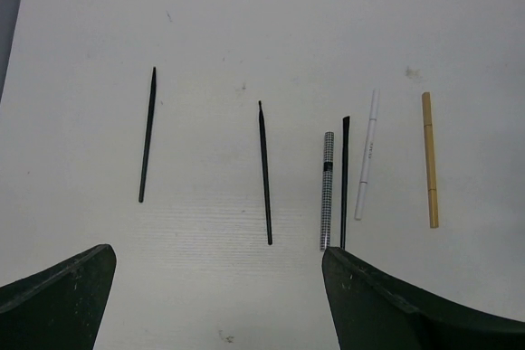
Measuring horizontal pixel position from the image's left edge, is the tan pencil seen at x=427, y=113 nearer to that edge than the black pencil seen at x=154, y=79? No
Two claims: the patterned silver stick seen at x=329, y=137 is to the left of the tan pencil seen at x=427, y=113, or the patterned silver stick seen at x=329, y=137 is to the right of the tan pencil seen at x=427, y=113, from the camera's view. Which direction appears in the true claim: left or right? Left
A person stands across from the camera looking straight at it. To that person, is the black pencil seen at x=154, y=79 on the right or left side of the white pencil seen at x=367, y=158? Right
Suppose the image is rotated 180 degrees. Which of the patterned silver stick seen at x=329, y=137 or the black pencil seen at x=154, y=79 would end up nearer the top edge? The patterned silver stick
Suppose the gripper picks items starting from the bottom of the frame and working up. Which of the black pencil seen at x=154, y=79 or the white pencil seen at x=367, y=158 does it pick second? The black pencil
To tow the white pencil seen at x=367, y=158 further from the centre of the photo, which side of it should the rope be tied to, left or right? Right
